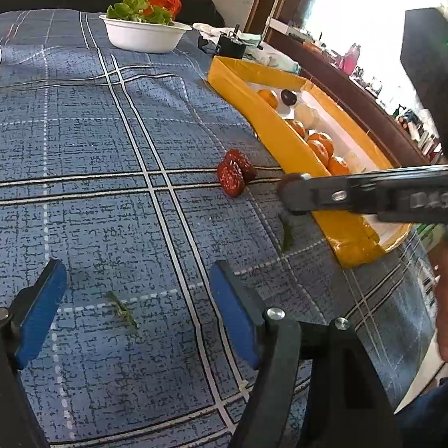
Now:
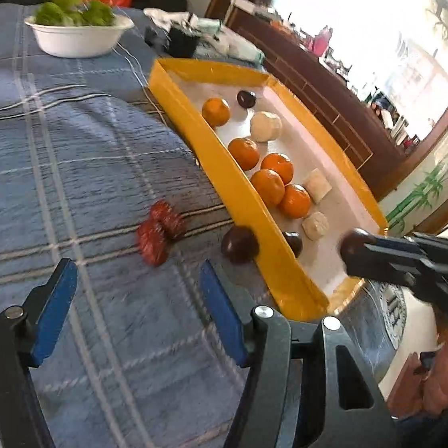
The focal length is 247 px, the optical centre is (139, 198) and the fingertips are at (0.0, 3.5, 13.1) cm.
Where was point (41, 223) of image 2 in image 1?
[132, 156]
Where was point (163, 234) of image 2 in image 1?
[240, 170]
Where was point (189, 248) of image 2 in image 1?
[257, 192]
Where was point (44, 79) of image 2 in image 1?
[122, 59]
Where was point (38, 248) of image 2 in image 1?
[131, 173]
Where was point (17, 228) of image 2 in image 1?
[110, 157]
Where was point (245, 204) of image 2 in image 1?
[302, 162]
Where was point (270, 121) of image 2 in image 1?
[311, 111]
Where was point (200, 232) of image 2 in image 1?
[264, 181]
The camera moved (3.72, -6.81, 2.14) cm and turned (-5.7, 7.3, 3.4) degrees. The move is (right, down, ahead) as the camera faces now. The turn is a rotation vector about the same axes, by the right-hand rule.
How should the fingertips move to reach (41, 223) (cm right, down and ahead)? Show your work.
Match in image 1: (132, 156)
Lens distortion: small
Corrected for the turn = (132, 156) rotated by (5.7, -7.3, -3.4) degrees = (96, 131)
Disparity in y = 131 - 223 = -92 px
Pixels from centre = 131 - 198 = -67 px
Depth = (focal length * move down - pixels from centre * move ahead) / disparity = (247 * (-6.81) - (-67) * 2.14) / (-92) = (-1682.07 - (-143.38)) / (-92) = -1538.69 / (-92) = 16.7 cm
Right of the camera ~ -7.0 cm
Down from the camera ~ 1.8 cm
From the fingertips = (right, down, depth) - fingertips = (-7.0, 1.8, 16.7) - (0.0, 3.5, 13.1) = (-7.0, -1.7, 3.6) cm
Would closing now pinch that exact spot? no
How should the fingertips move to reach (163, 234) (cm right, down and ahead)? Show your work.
Match in image 1: (240, 170)
Lens distortion: small
Corrected for the turn = (240, 170) rotated by (5.7, -7.3, -3.4) degrees = (204, 142)
Disparity in y = 142 - 234 = -92 px
Pixels from centre = 142 - 198 = -56 px
Depth = (focal length * move down - pixels from centre * move ahead) / disparity = (247 * (-6.81) - (-56) * 2.14) / (-92) = (-1682.07 - (-119.84)) / (-92) = -1562.23 / (-92) = 17.0 cm
Right of the camera = (x - centre x) * depth / focal length = (163 - 139) * 17.0 / 247 = 1.7 cm
Down from the camera = (y - centre y) * depth / focal length = (234 - 198) * 17.0 / 247 = 2.5 cm
From the fingertips = (right, down, depth) - fingertips = (1.7, 2.5, 17.0) - (0.0, 3.5, 13.1) = (1.7, -1.0, 3.9) cm
Would closing now pinch that exact spot? no
